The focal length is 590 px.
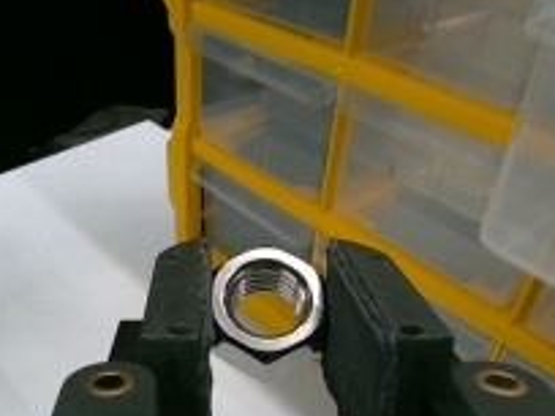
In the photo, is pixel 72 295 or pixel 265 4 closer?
pixel 265 4

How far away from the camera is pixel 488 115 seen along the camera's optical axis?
26.6 centimetres

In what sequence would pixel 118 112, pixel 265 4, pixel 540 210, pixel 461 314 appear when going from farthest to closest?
1. pixel 118 112
2. pixel 265 4
3. pixel 461 314
4. pixel 540 210

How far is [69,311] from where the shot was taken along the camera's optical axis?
0.44 m

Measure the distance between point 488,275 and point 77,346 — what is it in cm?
27.7

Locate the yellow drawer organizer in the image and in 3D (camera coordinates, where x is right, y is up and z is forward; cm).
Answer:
(488, 131), at (8.9, 3.2, 26.7)

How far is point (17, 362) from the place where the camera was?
39.1cm

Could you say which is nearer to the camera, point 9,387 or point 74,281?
point 9,387

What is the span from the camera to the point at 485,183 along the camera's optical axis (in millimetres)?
281

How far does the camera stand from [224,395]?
0.38 m

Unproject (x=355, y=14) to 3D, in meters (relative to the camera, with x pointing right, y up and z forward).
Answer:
(0.036, 0.092, 0.295)

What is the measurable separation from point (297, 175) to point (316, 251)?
0.05 metres

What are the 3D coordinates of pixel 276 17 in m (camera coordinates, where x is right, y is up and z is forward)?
(-0.002, 0.106, 0.339)

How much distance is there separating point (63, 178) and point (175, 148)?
20.9 cm

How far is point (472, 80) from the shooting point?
27.1cm

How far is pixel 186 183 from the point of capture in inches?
17.41

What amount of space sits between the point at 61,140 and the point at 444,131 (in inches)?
58.83

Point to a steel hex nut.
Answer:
(267, 297)

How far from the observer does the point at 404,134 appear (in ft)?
0.98
